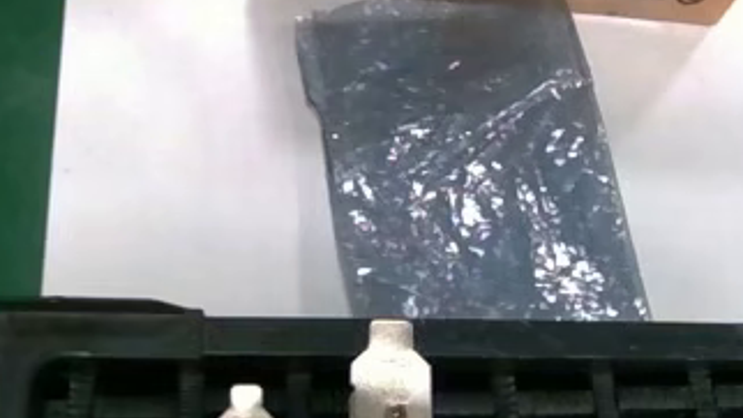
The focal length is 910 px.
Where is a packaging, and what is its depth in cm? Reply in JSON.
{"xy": [476, 199], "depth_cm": 50.1}
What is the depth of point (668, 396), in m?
0.351
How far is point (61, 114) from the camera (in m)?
0.520
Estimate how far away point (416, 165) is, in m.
0.510
